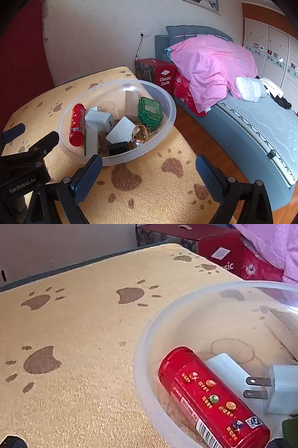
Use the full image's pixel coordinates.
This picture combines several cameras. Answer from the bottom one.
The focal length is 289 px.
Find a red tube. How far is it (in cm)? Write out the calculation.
Location: (210, 406)
Endpoints: (193, 424), (229, 388)
Span in the image = sqrt((229 - 193)^2 + (424 - 388)^2) = 51 px
Actual span: about 3.1 cm
Depth = focal length * actual span / span in the image = 289 * 3.1 / 51 = 17.6 cm
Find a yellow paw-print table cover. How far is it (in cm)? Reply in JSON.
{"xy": [5, 394], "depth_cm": 23.8}
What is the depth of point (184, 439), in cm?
14.8
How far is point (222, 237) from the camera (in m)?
1.206
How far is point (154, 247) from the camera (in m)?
0.487
